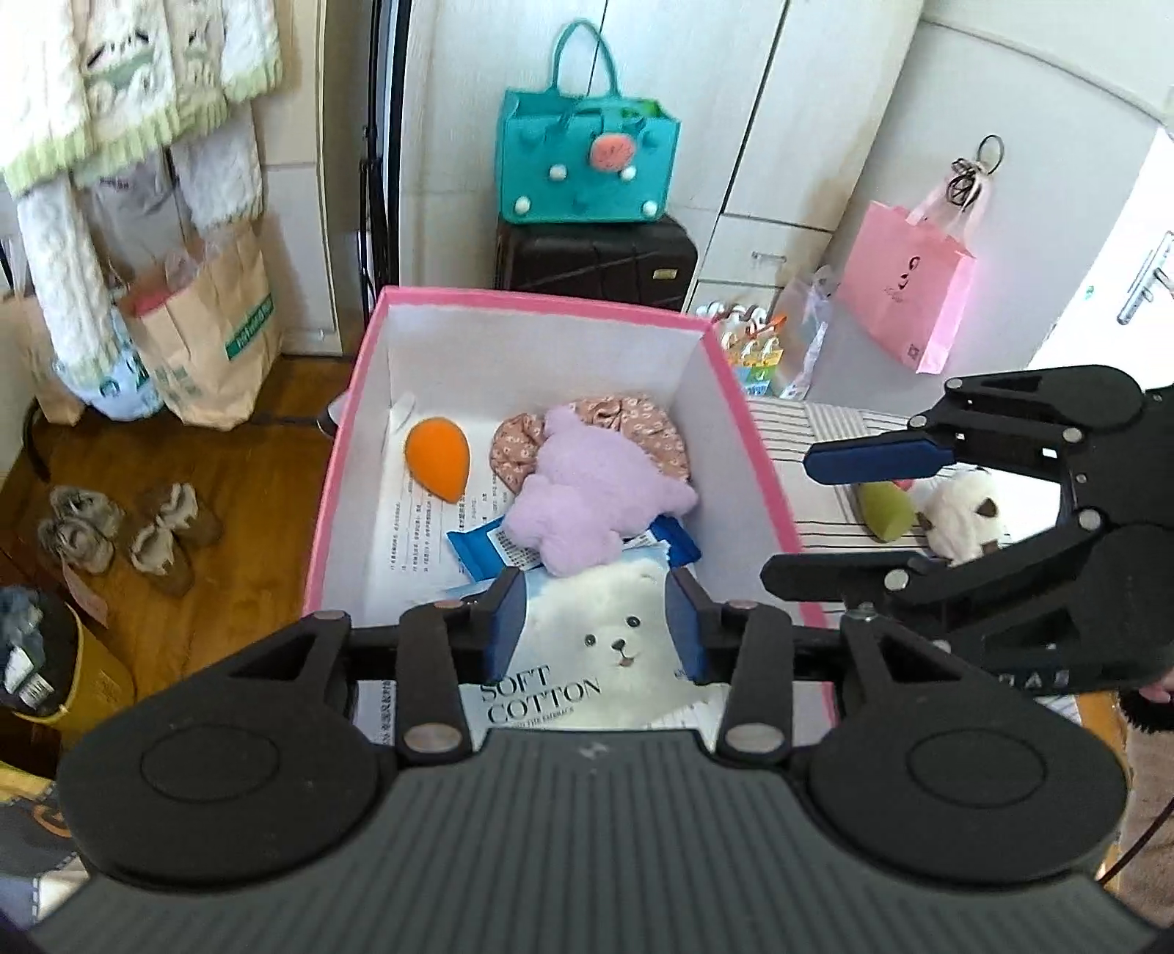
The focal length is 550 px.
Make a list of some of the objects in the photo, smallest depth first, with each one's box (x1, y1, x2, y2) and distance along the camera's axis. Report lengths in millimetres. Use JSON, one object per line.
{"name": "blue plastic packet", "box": [447, 515, 701, 581], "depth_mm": 289}
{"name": "purple teddy bear", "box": [503, 407, 698, 577], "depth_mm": 293}
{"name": "orange egg-shaped toy", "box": [404, 418, 470, 503], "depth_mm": 317}
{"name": "white box with pink rim", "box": [304, 288, 834, 744], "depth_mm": 336}
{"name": "brown patterned scrunchie", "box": [490, 395, 690, 494], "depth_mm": 352}
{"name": "white plush toy", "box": [922, 470, 1004, 566], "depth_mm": 353}
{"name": "green plush toy", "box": [856, 481, 917, 543], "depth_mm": 375}
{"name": "teal felt handbag", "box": [495, 19, 679, 224], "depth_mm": 779}
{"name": "brown paper bag", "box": [120, 223, 280, 430], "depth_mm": 798}
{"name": "pink gift bag", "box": [835, 174, 991, 374], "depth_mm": 911}
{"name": "black suitcase", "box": [495, 216, 698, 311], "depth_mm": 926}

